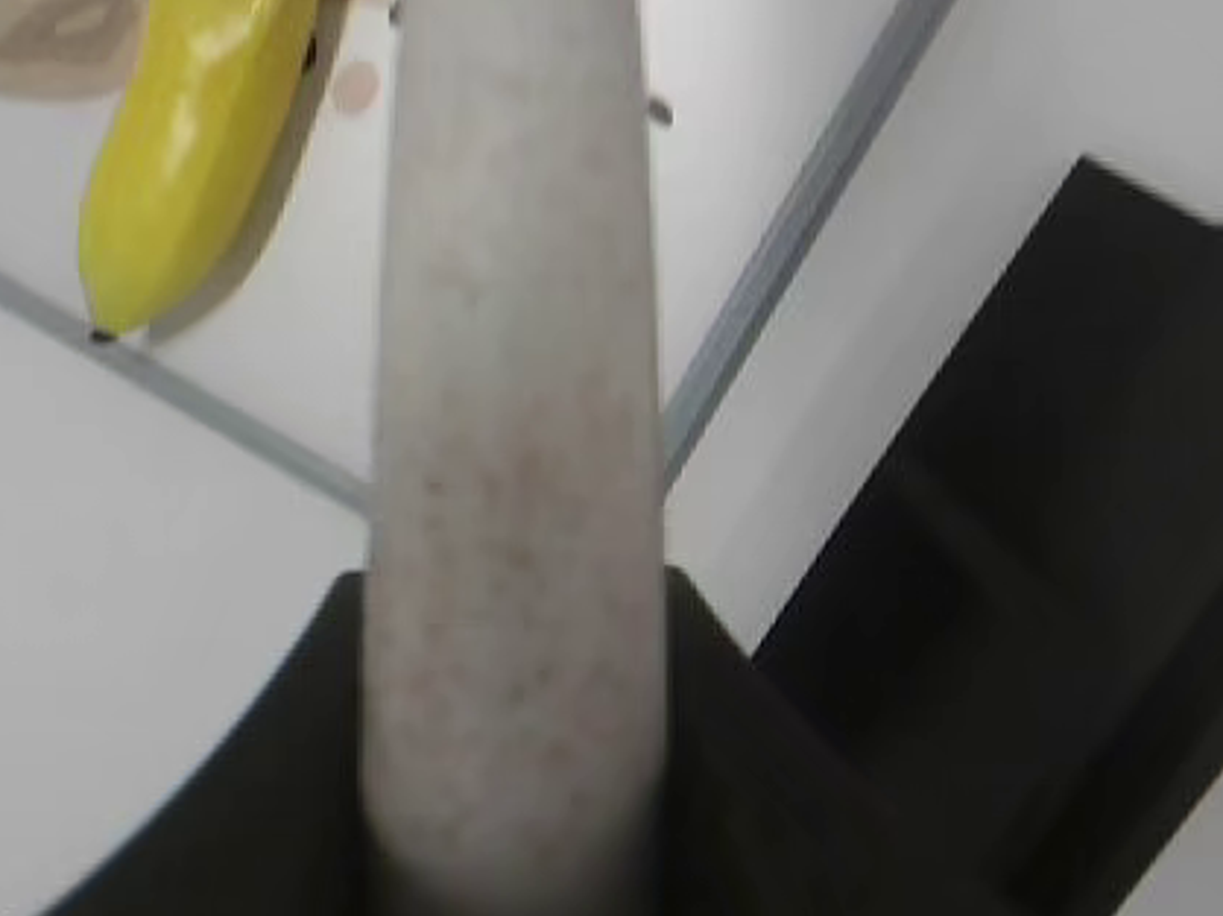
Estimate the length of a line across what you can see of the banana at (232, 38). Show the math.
Real size ≈ 3.5 cm
Edges: (146, 25), (305, 49)
Apparent size = √((305 − 146)² + (49 − 25)²) = 161 px
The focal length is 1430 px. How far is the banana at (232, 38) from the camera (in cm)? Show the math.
Depth = focal length × real size / apparent size = 1430 × 3.5 / 161 = 31.1 cm
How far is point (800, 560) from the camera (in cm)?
33.5
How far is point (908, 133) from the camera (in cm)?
31.8
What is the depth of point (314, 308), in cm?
34.9
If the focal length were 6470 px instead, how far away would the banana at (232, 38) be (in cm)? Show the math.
Depth = focal length × real size / apparent size = 6470 × 3.5 / 161 = 140.7 cm
